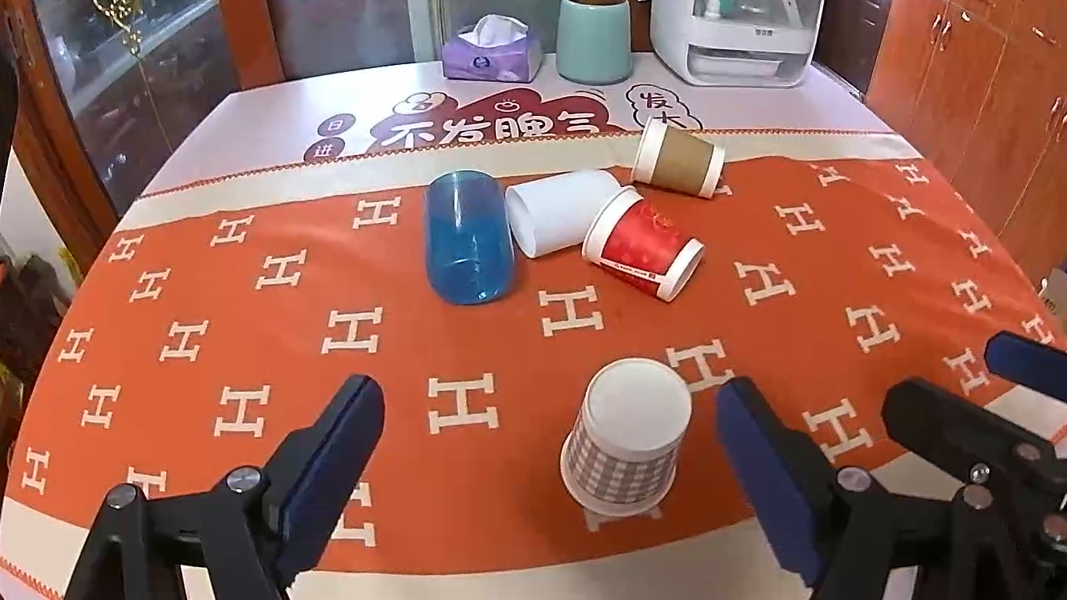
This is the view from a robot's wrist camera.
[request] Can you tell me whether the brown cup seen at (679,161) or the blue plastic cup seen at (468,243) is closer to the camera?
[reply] the blue plastic cup
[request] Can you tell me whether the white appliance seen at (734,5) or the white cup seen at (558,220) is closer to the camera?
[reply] the white cup
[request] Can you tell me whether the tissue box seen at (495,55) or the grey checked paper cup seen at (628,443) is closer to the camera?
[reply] the grey checked paper cup
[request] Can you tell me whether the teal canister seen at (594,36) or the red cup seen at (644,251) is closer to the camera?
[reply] the red cup
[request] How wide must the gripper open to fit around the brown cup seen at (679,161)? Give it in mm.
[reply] The brown cup seen at (679,161): about 88 mm.
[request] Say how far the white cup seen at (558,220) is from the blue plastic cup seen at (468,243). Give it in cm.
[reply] Approximately 8.0 cm.
